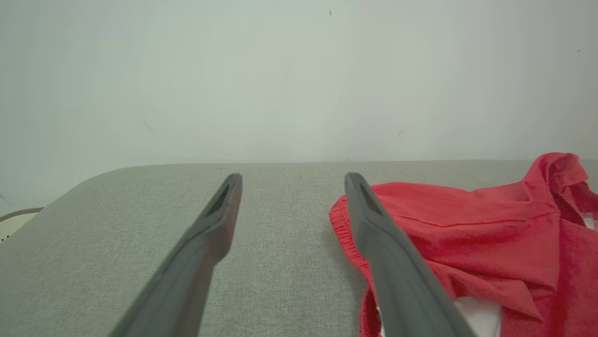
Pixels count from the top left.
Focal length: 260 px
Q: Could you estimate how far the point at <485, 141> is from the camera?
(a) 115.0 cm
(b) 217.8 cm
(c) 60.8 cm
(d) 412.2 cm
A: (c)
Q: Quick check: how far is the point at <51, 277> from the point at <325, 316>?
(a) 47.5 cm
(b) 24.8 cm
(c) 6.8 cm
(d) 13.0 cm
A: (b)
Q: What's nearer the camera in this picture, the point at <451, 283> or the point at <41, 279>?
(a) the point at <451, 283>
(b) the point at <41, 279>
A: (a)
Q: The point at <51, 277> is how far from the camera?
(a) 6.8 cm
(b) 41.4 cm
(c) 12.4 cm
(d) 22.6 cm
A: (d)
Q: Along the viewing direction, how far away is the point at <325, 316>?
(a) 72.0 cm
(b) 19.9 cm
(c) 10.4 cm
(d) 37.8 cm
A: (b)
Q: How far does the camera sit from the point at <242, 14>?
(a) 46.0 cm
(b) 6.8 cm
(c) 24.3 cm
(d) 12.9 cm
A: (a)
Q: Between the point at <242, 14> and the point at <485, 141>, how far is it?
(a) 41.0 cm
(b) 28.1 cm
(c) 59.8 cm
(d) 19.3 cm
A: (c)
Q: For this image, is the point at <184, 53> less than 20 cm away from the camera?
(a) Yes
(b) No
A: (b)
